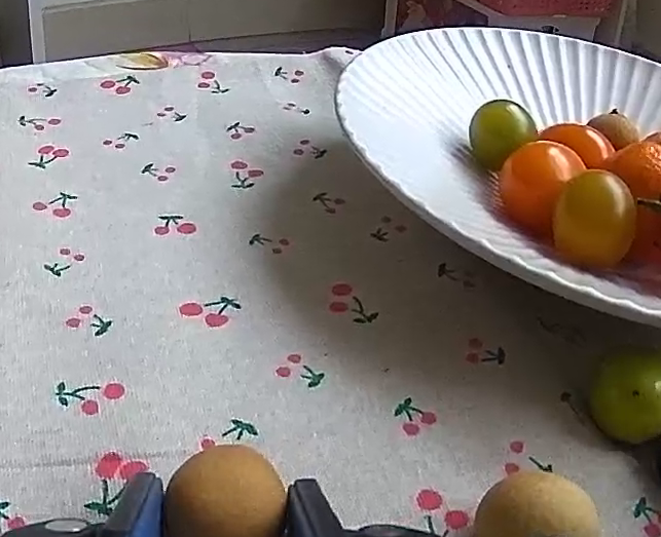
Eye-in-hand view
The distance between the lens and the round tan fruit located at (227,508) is 0.14 m.
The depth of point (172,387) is 0.19 m.
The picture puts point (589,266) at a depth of 0.23 m.
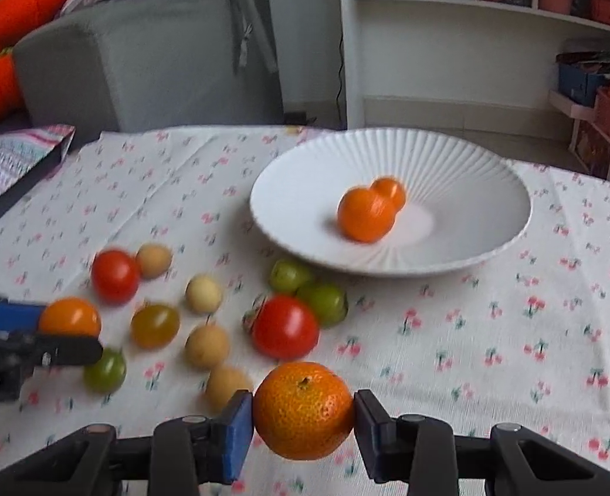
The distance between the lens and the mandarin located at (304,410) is 0.12 m.
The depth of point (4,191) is 0.45 m.
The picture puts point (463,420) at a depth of 0.20 m.
